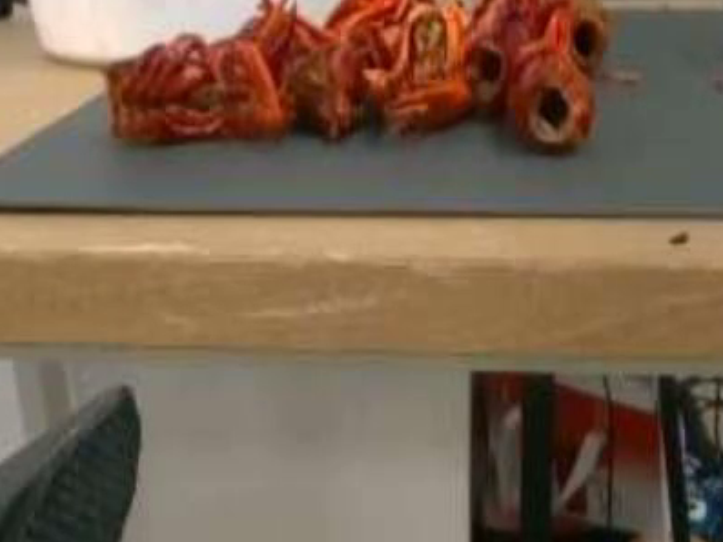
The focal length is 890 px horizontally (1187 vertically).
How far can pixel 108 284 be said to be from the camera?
0.266 meters

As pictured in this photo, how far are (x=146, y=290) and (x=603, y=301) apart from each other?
131 mm

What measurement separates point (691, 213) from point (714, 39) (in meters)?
0.286

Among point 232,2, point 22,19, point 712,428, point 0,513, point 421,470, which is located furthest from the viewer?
point 712,428

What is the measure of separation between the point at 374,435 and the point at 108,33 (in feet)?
2.017

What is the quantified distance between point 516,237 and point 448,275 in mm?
23

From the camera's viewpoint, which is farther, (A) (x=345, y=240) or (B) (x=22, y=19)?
(B) (x=22, y=19)

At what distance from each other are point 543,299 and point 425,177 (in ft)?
0.217

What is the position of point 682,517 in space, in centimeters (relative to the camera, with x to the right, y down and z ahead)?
(42.7, 24.7, 114.3)

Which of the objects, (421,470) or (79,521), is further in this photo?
(421,470)

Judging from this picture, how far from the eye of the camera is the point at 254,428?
1055 mm

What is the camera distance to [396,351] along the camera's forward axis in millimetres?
255

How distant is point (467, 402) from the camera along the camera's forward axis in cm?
100.8

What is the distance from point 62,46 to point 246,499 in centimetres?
64.4

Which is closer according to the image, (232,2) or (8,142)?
(8,142)

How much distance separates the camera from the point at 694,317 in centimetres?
23.7

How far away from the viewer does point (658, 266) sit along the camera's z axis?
0.774ft

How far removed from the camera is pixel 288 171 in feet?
1.021

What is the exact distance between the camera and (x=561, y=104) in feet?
1.012

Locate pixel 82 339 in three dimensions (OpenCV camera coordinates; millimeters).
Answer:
(-83, 16, 271)

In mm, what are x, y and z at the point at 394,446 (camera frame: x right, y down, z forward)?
(40, 155, 1034)

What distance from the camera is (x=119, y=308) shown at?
0.267 metres

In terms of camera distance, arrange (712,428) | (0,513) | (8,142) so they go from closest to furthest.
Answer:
(0,513)
(8,142)
(712,428)
